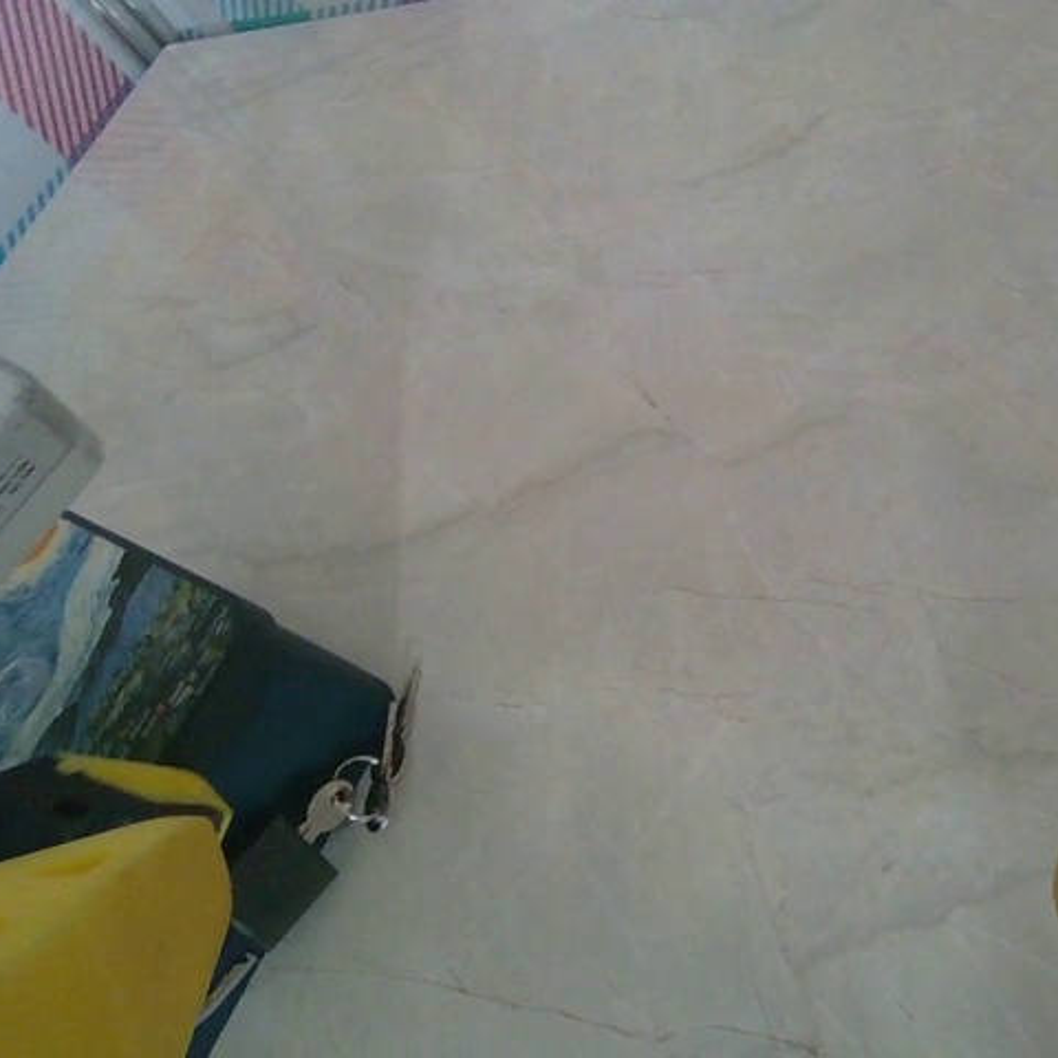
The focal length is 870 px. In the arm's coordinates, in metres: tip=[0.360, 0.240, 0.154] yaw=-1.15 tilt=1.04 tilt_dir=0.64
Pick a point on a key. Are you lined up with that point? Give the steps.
Key: pixel (333, 803)
Where the gripper would land, going straight down: (843, 960)
Offset right in the image ~ -0.144 m
Offset up in the image ~ 0.046 m
Image right, in the arm's axes = (cos(yaw), sin(yaw)) = (cos(-1.15), sin(-1.15)) = (0.408, -0.913)
Image up, in the arm's axes = (-sin(yaw), cos(yaw)) = (0.913, 0.408)
Move = offset right * image right + offset up * image up = -0.144 * (0.408, -0.913) + 0.046 * (0.913, 0.408) = (-0.017, 0.150) m
Goal = tip + move = (0.360, 0.240) + (-0.017, 0.150) = (0.343, 0.390) m
Distance to move = sqrt((-0.017)**2 + 0.150**2) = 0.151 m
Lined up (within 0.02 m)? 0.151 >= 0.02, so no
